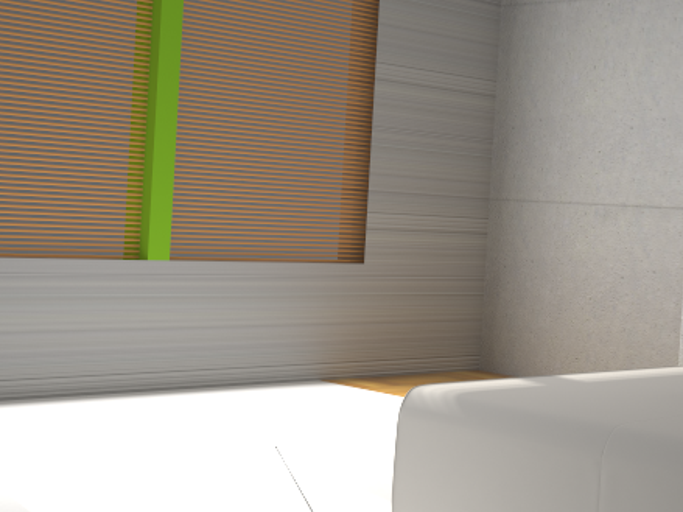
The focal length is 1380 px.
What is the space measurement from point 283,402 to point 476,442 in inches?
134

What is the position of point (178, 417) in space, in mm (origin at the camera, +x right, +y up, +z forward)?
(-735, -728, 6207)

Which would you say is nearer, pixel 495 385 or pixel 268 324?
pixel 495 385

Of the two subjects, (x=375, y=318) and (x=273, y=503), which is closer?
(x=273, y=503)

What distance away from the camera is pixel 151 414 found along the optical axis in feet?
20.5

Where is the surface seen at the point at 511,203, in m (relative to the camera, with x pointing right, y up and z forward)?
(1.06, 0.33, 8.58)

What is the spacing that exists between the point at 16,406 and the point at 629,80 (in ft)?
13.0

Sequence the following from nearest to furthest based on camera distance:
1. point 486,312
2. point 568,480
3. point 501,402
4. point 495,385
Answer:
point 568,480 < point 501,402 < point 495,385 < point 486,312

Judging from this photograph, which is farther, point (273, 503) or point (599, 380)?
point (273, 503)

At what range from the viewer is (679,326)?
7.69 m

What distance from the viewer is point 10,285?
639cm

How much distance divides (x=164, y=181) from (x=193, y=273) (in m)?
0.51

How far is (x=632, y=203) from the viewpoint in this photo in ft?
26.0

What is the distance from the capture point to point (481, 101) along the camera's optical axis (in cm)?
859

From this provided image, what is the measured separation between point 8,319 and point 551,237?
3453 millimetres

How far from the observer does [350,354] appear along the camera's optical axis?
313 inches

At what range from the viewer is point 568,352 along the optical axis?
8.24 m

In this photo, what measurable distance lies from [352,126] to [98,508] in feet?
13.1

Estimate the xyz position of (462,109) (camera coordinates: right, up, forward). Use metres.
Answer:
(0.75, 0.90, 8.47)

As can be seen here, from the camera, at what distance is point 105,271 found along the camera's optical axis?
22.1 feet

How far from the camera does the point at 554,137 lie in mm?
8338

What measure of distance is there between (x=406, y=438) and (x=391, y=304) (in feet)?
14.6

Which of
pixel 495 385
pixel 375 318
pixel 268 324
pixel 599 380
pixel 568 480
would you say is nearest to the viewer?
pixel 568 480
